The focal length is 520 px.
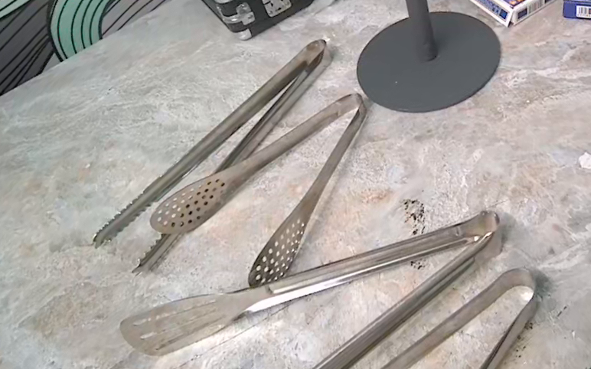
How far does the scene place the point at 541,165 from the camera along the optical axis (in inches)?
14.78

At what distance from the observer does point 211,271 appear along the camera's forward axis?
435 mm

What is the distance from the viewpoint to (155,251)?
18.17 inches

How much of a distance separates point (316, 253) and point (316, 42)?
0.234 m

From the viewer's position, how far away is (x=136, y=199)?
0.508 metres

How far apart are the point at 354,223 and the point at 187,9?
40.9 cm

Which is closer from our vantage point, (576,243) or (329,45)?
(576,243)

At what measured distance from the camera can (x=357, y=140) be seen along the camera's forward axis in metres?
0.462

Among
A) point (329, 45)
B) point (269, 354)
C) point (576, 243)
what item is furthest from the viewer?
point (329, 45)

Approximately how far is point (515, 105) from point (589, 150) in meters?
0.079

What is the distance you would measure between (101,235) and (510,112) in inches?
13.70

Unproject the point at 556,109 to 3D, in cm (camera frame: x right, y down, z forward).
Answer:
(22.1, -5.8, 40.2)

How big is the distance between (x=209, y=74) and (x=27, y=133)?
0.596 feet

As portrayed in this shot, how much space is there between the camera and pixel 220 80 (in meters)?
0.590

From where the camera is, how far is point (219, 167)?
0.492 meters

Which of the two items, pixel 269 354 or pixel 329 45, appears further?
pixel 329 45

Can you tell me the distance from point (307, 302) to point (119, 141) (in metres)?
0.280

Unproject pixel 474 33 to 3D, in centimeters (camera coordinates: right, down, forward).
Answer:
(17.9, -14.3, 49.3)

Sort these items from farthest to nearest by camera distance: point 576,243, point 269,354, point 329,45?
1. point 329,45
2. point 269,354
3. point 576,243

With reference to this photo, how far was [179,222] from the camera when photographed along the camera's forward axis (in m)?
0.465

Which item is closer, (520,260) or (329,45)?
(520,260)

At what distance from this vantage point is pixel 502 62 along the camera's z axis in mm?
459

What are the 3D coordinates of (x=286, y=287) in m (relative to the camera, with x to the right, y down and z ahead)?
(-0.001, 0.064, 0.386)
